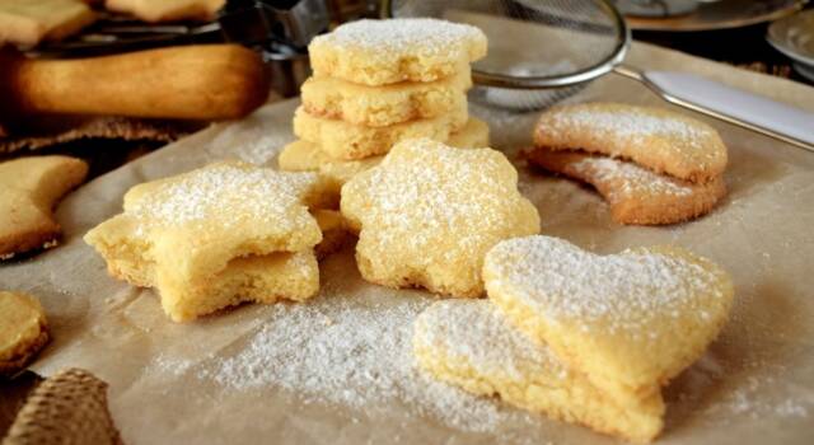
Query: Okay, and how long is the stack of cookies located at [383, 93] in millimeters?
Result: 71mm.
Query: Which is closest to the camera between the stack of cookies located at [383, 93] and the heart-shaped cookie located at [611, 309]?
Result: The heart-shaped cookie.
